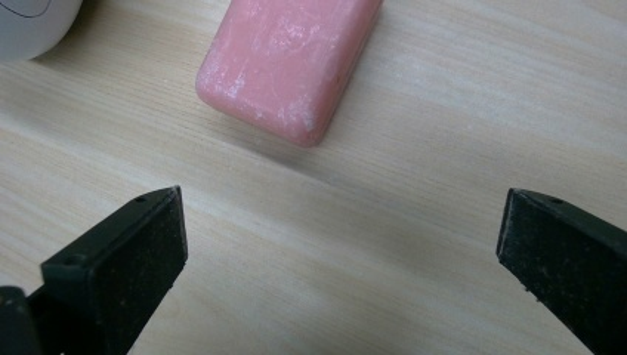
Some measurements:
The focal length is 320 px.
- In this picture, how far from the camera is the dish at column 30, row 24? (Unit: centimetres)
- around 12.5 cm
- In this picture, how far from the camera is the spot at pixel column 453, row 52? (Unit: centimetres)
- around 13.9 cm
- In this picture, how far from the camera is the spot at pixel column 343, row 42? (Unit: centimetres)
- around 11.8 cm
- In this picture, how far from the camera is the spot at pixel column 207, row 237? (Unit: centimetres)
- around 15.3 cm
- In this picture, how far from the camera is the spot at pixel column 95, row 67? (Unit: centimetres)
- around 16.7 cm
